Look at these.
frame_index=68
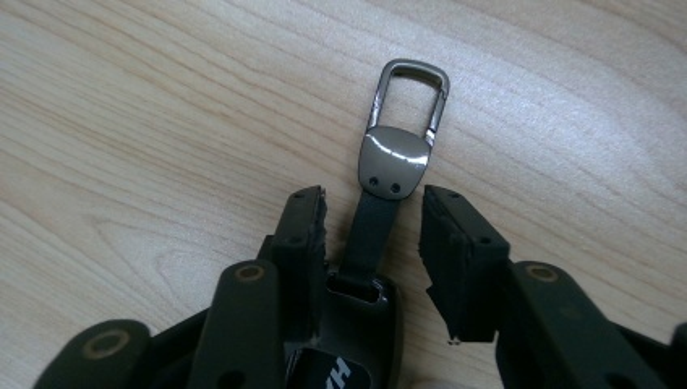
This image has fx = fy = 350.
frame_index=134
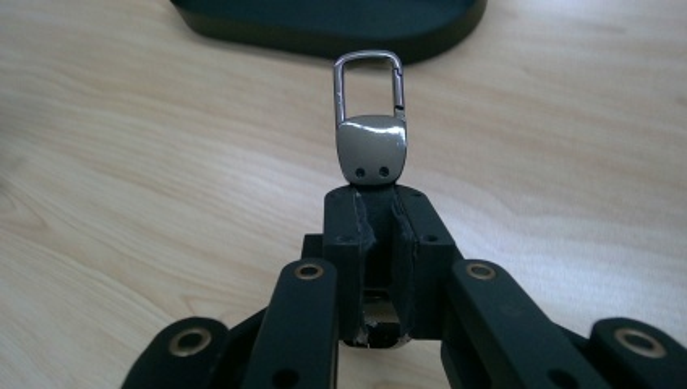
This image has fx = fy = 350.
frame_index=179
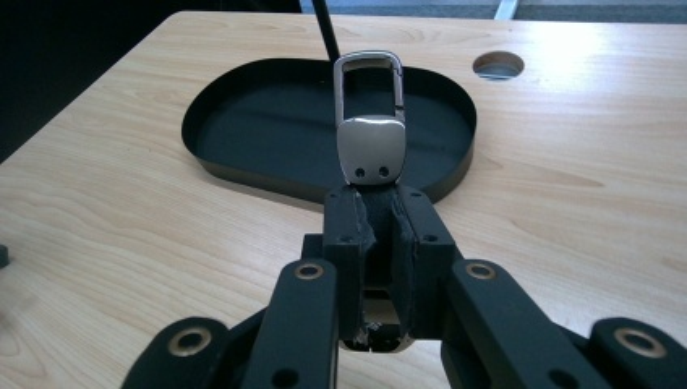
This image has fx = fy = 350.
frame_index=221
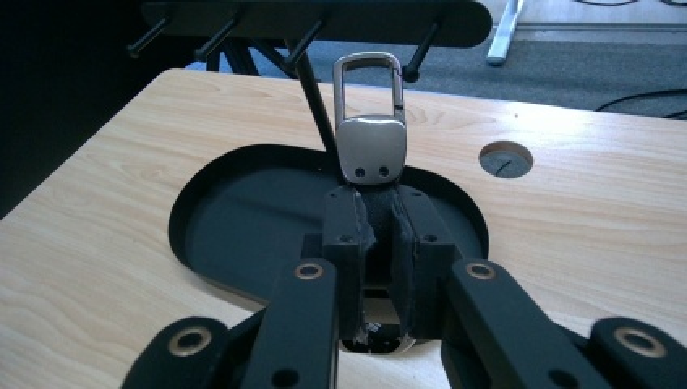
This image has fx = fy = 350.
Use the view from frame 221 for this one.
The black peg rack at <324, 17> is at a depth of 19.5cm.
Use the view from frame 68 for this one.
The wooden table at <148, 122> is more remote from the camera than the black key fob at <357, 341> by 3.7cm.
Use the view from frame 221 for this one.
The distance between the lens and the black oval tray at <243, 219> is 36.0cm.
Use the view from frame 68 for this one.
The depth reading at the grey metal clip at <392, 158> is 10.3cm.
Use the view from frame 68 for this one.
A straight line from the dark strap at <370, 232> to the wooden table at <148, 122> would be 9.2cm long.
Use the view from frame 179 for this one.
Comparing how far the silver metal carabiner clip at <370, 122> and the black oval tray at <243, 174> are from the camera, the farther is the black oval tray.
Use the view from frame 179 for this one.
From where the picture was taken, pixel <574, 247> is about 24.2cm away.
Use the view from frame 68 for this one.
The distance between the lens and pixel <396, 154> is 10.3cm.
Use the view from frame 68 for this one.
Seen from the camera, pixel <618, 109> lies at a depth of 10.7cm.
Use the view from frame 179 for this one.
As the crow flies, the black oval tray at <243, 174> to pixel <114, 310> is 15.6cm.
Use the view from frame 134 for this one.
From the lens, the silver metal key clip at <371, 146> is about 11.9cm away.
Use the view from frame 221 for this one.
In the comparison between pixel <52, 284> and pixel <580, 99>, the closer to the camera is pixel <52, 284>.
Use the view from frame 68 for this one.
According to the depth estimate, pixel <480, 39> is 11.1cm from the camera.
